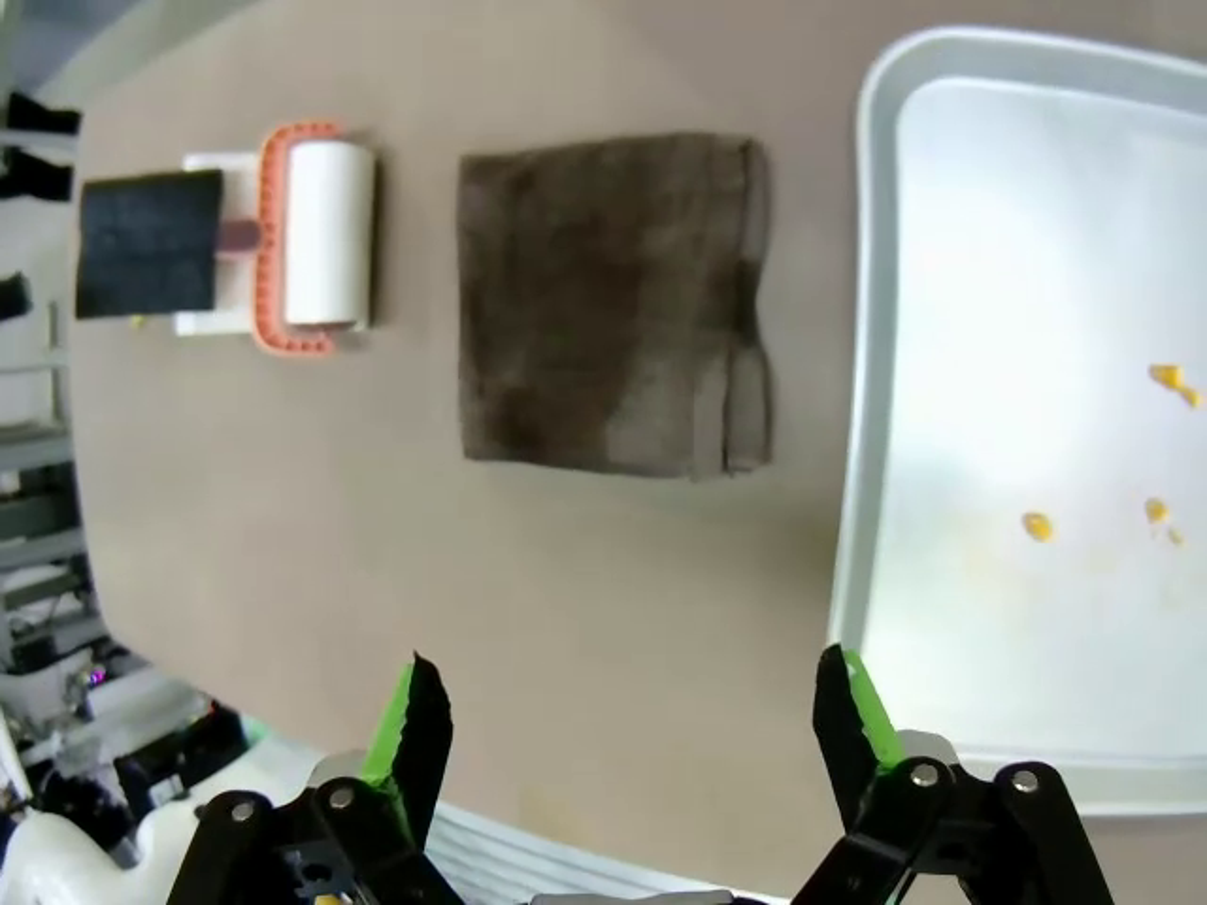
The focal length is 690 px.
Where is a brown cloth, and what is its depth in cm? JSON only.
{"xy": [613, 253], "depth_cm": 31.9}
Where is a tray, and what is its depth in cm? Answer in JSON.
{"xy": [1032, 164], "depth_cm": 24.4}
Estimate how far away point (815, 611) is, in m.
0.321
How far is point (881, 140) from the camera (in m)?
0.258
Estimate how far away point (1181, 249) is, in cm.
22.0
